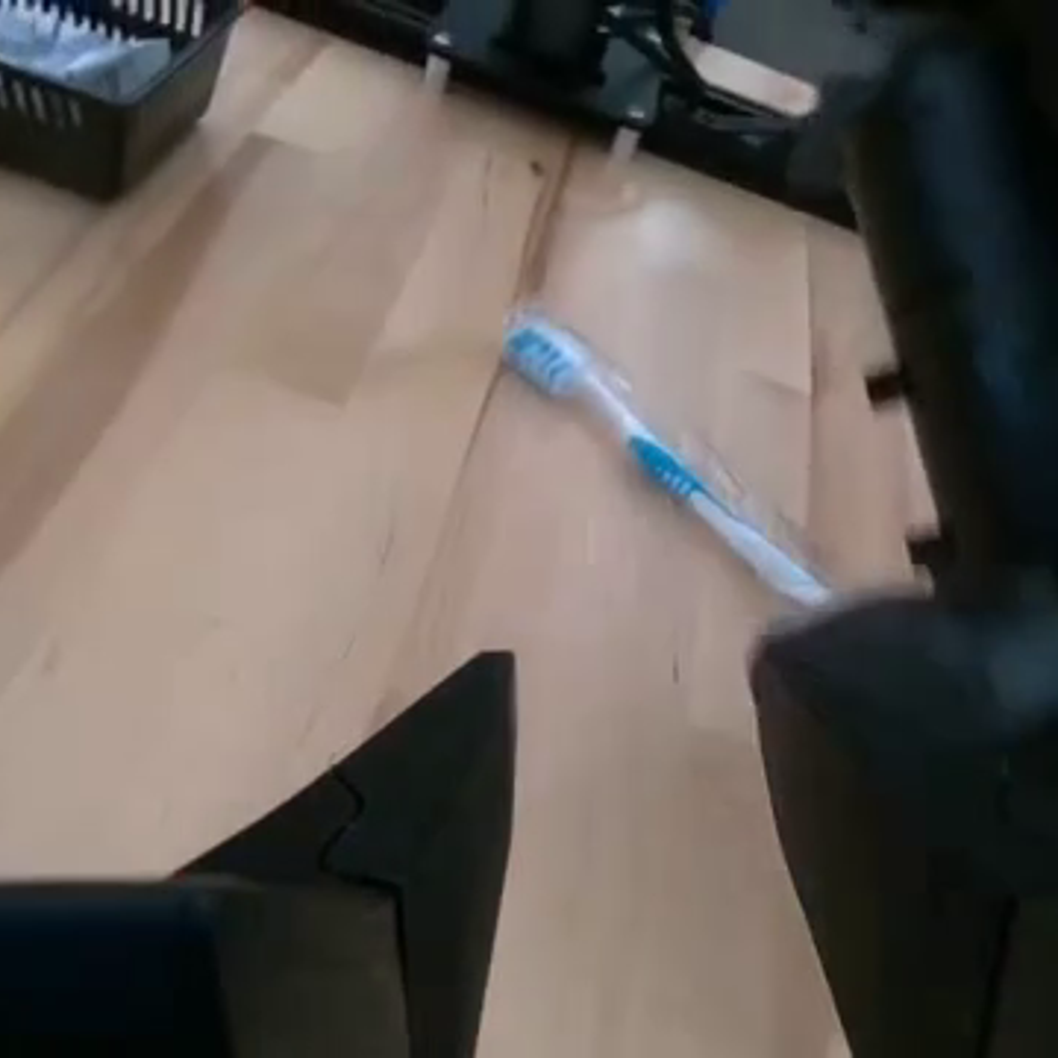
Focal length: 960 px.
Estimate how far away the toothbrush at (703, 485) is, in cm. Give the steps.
Physical size: about 16.0 cm
Opposite edges: (511, 324), (828, 591)
Size in pixels = sqrt((828 - 511)^2 + (591 - 324)^2) = 414 px
Depth = focal length * physical size / size in pixels = 960 * 16.0 / 414 = 37.1 cm
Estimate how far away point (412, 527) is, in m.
0.32
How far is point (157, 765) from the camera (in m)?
0.24
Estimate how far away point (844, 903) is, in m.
0.08
